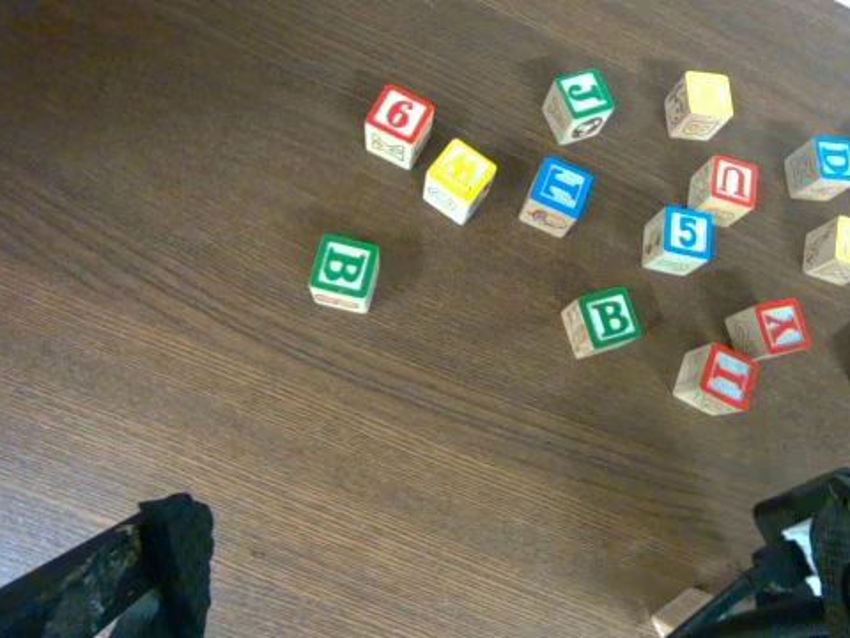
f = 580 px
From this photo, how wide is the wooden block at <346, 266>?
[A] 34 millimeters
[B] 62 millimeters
A
